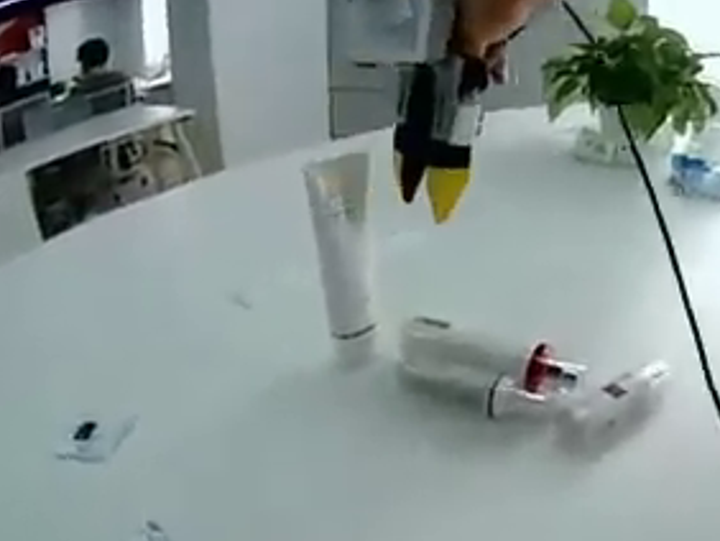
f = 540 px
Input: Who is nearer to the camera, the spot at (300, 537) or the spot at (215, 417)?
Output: The spot at (300, 537).
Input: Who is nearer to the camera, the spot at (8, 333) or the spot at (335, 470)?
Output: The spot at (335, 470).
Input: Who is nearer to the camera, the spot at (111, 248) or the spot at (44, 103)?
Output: The spot at (111, 248).
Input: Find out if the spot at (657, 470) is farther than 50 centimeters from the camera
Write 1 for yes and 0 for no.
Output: 0
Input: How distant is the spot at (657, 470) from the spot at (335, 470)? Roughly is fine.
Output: 24 centimeters.
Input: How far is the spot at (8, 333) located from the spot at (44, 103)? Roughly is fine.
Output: 289 centimeters.
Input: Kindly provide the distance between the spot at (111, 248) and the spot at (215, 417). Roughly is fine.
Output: 51 centimeters.
